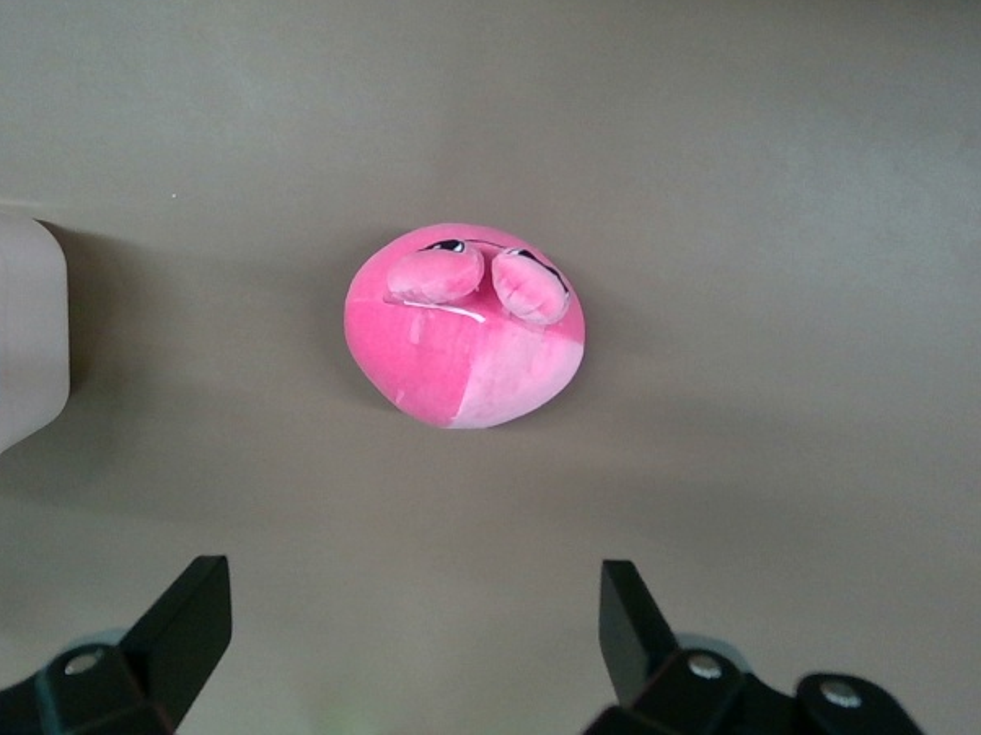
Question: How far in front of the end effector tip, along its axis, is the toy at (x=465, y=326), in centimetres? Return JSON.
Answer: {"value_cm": 27.2}

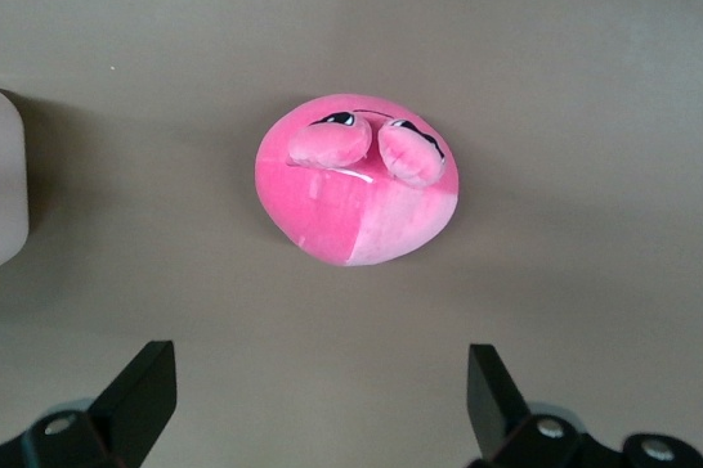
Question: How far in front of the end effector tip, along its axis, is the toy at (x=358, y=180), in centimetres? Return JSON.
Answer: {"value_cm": 23.6}

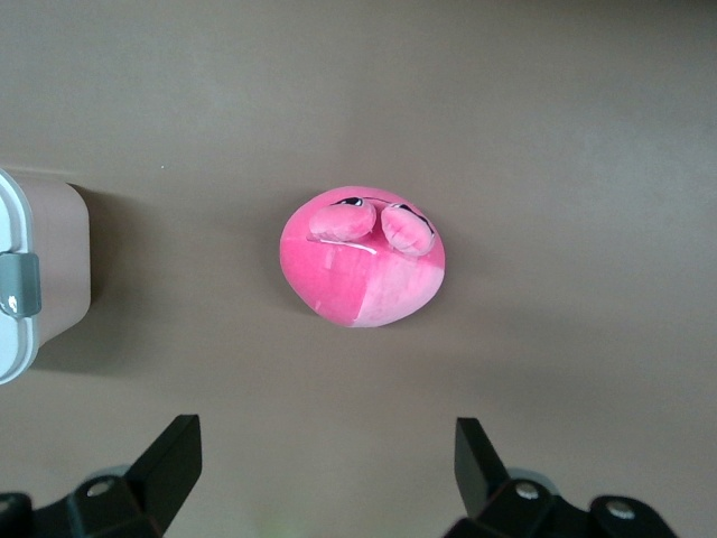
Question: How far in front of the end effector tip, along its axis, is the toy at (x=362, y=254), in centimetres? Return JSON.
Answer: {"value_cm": 27.0}

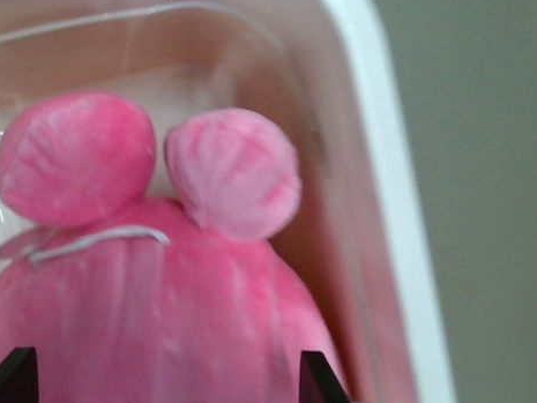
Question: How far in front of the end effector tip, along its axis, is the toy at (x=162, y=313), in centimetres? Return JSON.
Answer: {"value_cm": 0.7}

